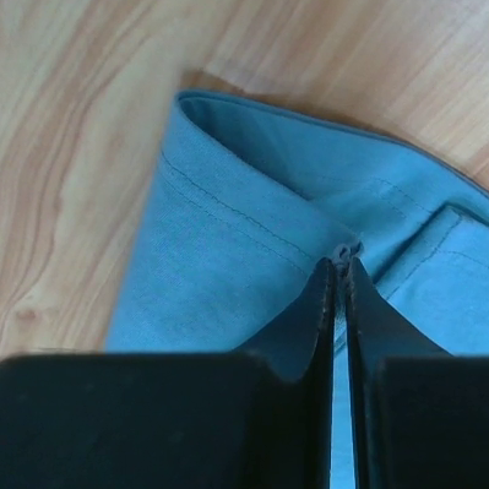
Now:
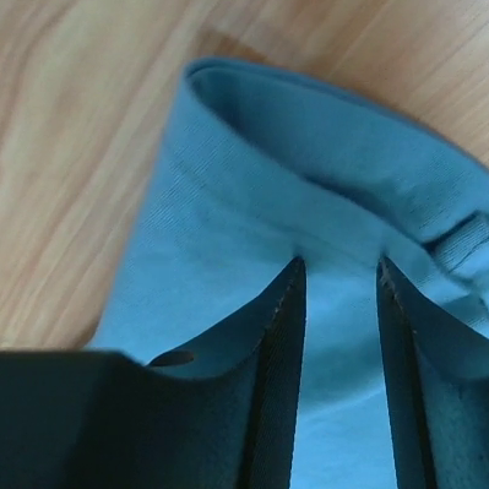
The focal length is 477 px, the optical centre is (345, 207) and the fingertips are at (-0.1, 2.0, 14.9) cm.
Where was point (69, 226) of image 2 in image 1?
[118, 242]
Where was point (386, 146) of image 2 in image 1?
[367, 157]
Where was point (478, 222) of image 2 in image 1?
[447, 211]
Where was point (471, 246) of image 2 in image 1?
[444, 232]
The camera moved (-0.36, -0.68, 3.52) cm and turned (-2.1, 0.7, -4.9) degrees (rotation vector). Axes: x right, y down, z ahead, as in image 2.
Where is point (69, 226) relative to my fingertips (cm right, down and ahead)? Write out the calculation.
In image 1: (118, 242)
Lens distortion: small
Corrected for the turn = (118, 242) rotated by (2.1, -0.7, 4.9) degrees = (110, 205)
Shift in x = 110 - 69 = 41 px
Pixels from centre = 110 - 345 = -235 px
Depth = (focal length × move right - pixels from centre × move ahead) / shift = (477 × (-0.36) - (-235) × 3.52) / 41 = (-171.72 - (-827.2)) / 41 = 655.48 / 41 = 16.0 cm
Right of the camera = (x - centre x) × depth / focal length = (69 - 345) × 16.0 / 477 = -9.3 cm
Down from the camera = (y - centre y) × depth / focal length = (226 - 207) × 16.0 / 477 = 0.6 cm
From the fingertips = (right, down, depth) - fingertips = (-9.3, 0.6, 16.0) - (-0.1, 2.0, 14.9) = (-9.2, -1.4, 1.1) cm
If I closed now, would that point be between the fingertips? no
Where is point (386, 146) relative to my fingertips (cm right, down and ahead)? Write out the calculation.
In image 1: (367, 157)
Lens distortion: small
Corrected for the turn = (367, 157) rotated by (2.1, -0.7, 4.9) degrees = (366, 141)
Shift in x = 366 - 386 = -20 px
Pixels from centre = 366 - 345 = 21 px
Depth = (focal length × move right - pixels from centre × move ahead) / shift = (477 × (-0.36) - 21 × 3.52) / (-20) = (-171.72 - 73.92) / (-20) = -245.64 / (-20) = 12.3 cm
Right of the camera = (x - centre x) × depth / focal length = (386 - 345) × 12.3 / 477 = 1.1 cm
Down from the camera = (y - centre y) × depth / focal length = (146 - 207) × 12.3 / 477 = -1.6 cm
From the fingertips = (right, down, depth) - fingertips = (1.1, -1.6, 12.3) - (-0.1, 2.0, 14.9) = (1.2, -3.6, -2.6) cm
If I closed now, would that point be between the fingertips? no
